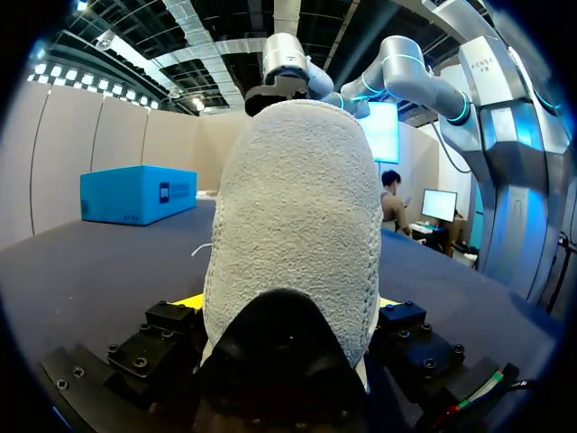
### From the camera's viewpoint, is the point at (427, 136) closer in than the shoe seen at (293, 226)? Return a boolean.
False

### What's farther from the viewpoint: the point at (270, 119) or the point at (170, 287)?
The point at (170, 287)

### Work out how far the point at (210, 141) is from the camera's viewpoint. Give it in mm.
2385 mm

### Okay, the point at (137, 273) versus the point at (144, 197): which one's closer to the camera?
The point at (137, 273)

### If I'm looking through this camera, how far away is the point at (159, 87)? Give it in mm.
3526 mm

